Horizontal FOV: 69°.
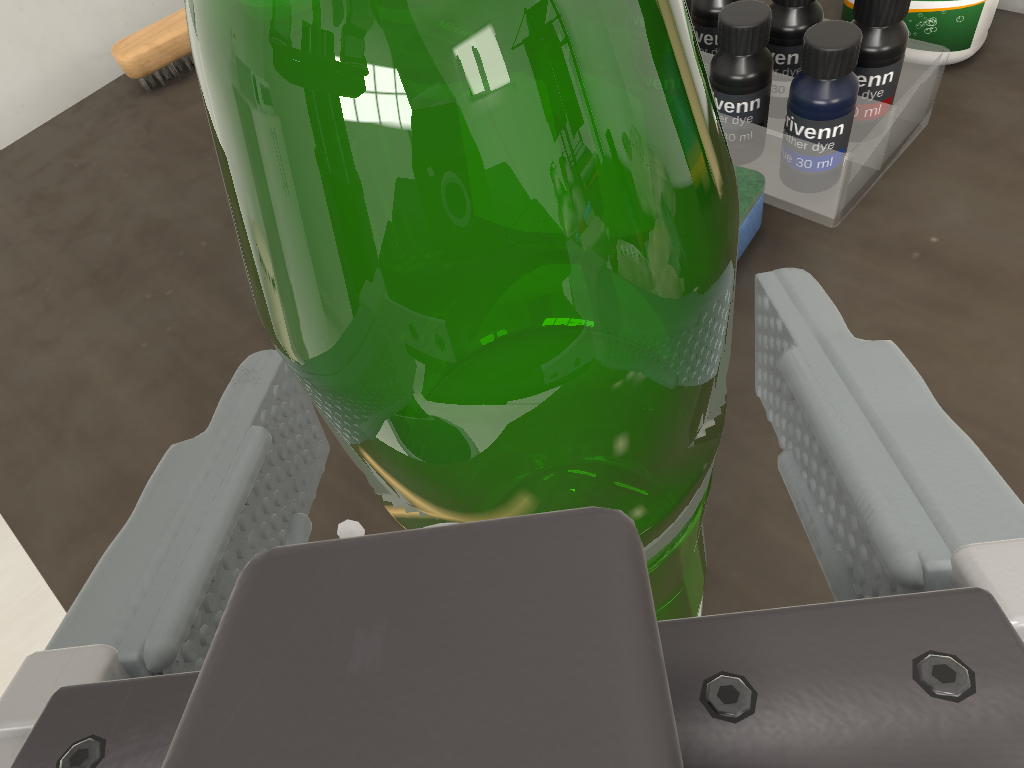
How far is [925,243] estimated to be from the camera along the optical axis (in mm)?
363

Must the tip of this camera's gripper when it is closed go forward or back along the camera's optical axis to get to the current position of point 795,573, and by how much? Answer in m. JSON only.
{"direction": "forward", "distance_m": 0.123}

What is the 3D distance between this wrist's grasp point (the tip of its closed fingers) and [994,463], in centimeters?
23.2

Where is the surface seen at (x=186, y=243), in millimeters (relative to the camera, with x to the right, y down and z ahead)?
(-206, -89, 471)

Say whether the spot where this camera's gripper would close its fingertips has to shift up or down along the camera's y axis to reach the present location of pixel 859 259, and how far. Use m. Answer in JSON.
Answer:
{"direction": "up", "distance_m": 0.057}

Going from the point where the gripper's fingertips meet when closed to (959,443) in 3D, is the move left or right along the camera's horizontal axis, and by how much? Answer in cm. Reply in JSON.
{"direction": "right", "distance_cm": 5.5}

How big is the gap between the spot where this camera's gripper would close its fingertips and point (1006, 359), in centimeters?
26.2

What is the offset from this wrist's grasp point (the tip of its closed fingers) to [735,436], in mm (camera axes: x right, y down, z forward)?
(93, 26, 162)

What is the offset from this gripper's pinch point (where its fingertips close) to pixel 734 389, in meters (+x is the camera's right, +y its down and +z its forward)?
(0.097, 0.006, 0.176)

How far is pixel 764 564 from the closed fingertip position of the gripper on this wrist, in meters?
0.17

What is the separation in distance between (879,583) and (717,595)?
19.2 centimetres

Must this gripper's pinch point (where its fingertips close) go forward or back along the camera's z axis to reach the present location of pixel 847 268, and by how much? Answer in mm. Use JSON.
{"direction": "forward", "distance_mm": 204}

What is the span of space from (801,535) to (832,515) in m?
0.19

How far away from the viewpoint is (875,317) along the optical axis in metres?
0.34

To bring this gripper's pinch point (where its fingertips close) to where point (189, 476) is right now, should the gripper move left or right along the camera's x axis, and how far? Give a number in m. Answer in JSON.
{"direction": "left", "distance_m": 0.056}

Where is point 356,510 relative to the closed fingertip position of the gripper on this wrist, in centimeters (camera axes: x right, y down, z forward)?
(-7.2, 6.0, 17.4)

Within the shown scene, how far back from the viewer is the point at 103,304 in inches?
17.72

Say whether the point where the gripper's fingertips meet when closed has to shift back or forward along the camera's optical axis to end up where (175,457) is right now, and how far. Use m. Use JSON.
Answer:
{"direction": "back", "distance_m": 0.030}

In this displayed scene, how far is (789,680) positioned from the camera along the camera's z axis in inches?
2.55
